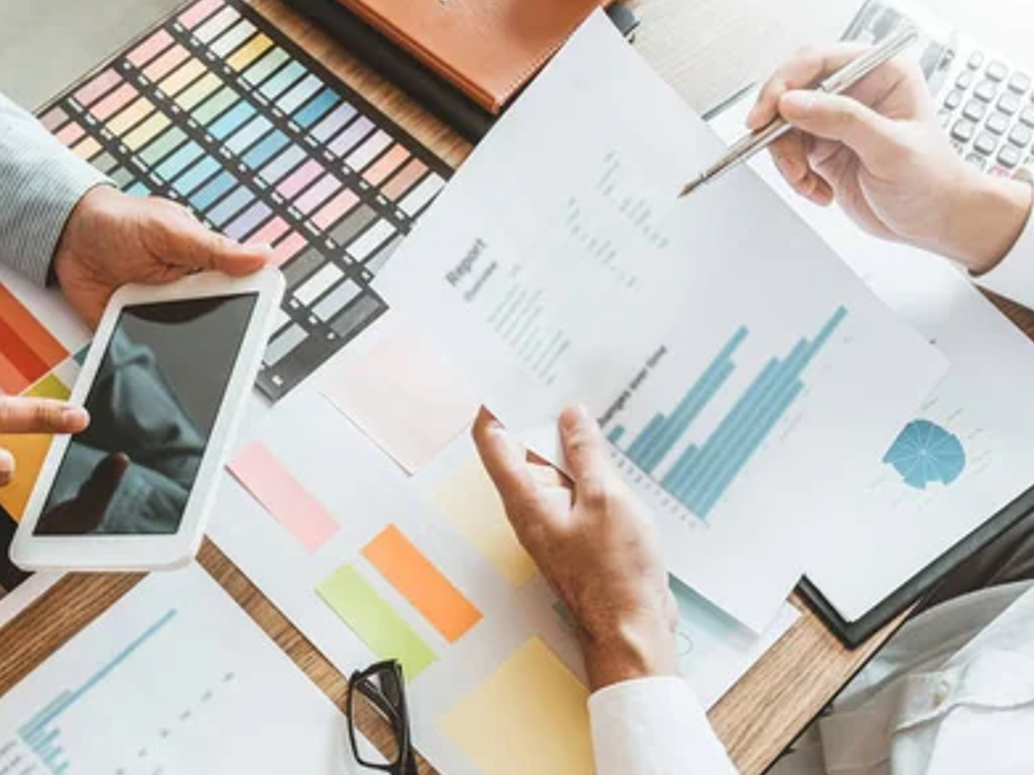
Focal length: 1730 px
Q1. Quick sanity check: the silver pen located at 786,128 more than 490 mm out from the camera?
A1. Yes

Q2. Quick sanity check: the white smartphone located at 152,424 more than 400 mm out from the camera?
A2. Yes

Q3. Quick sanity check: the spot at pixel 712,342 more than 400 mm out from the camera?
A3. Yes

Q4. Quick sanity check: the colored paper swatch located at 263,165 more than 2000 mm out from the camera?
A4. No

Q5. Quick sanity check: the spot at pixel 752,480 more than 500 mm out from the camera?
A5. Yes

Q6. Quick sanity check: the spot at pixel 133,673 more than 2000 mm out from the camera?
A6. No

